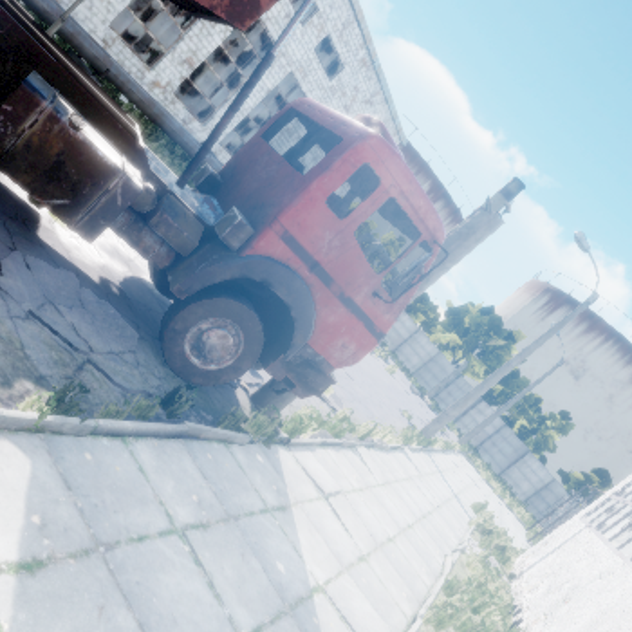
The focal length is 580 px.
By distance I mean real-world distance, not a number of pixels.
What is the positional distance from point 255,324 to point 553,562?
41.4 ft

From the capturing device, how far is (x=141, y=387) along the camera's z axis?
237 inches

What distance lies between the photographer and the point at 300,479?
8243 mm

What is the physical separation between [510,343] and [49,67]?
2073 inches

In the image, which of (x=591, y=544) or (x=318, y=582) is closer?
(x=318, y=582)

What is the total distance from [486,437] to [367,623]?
48422mm

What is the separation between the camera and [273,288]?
6.78m

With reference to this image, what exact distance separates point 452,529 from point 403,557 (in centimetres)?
618

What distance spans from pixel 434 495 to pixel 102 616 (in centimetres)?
1473

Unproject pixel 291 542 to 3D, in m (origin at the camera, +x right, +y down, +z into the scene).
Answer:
(-0.28, 2.58, 6.41)

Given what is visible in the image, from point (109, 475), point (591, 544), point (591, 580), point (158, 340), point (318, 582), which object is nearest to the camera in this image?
point (109, 475)

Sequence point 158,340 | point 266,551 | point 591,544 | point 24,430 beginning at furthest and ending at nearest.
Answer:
1. point 591,544
2. point 158,340
3. point 266,551
4. point 24,430

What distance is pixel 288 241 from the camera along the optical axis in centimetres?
662

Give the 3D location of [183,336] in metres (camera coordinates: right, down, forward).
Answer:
(-1.61, 0.27, 6.86)

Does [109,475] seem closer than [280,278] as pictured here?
Yes

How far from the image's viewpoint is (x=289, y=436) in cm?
890

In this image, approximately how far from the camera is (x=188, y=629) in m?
3.94

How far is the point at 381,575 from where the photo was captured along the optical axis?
8114mm

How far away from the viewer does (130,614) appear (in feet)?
11.8

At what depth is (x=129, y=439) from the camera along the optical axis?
5.14 metres

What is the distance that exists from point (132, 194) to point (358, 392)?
14684mm

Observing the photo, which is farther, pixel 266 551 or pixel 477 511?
pixel 477 511

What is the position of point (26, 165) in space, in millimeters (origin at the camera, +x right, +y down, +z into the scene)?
(-2702, -1385, 5292)
